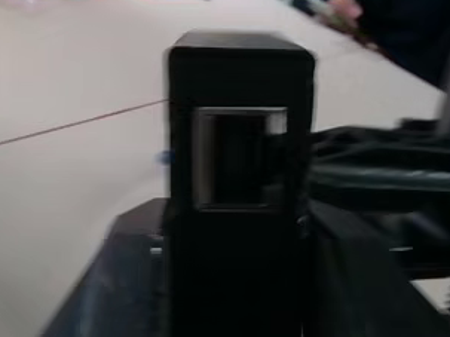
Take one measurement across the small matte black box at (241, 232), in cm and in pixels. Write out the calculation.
Actual size ~ 1.9 cm
Edge pixels: (165, 231), (297, 233)
Size in pixels = sqrt((297 - 165)**2 + (233 - 231)**2) = 132 px
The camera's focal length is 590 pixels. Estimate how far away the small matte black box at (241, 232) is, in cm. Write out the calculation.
Distance from the camera = focal length * actual size / size in pixels = 590 * 1.9 / 132 = 8.5 cm
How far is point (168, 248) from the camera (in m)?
0.080
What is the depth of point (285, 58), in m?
0.085
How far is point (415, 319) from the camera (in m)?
0.065
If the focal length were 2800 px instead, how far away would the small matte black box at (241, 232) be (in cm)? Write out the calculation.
Distance from the camera = focal length * actual size / size in pixels = 2800 * 1.9 / 132 = 40.3 cm
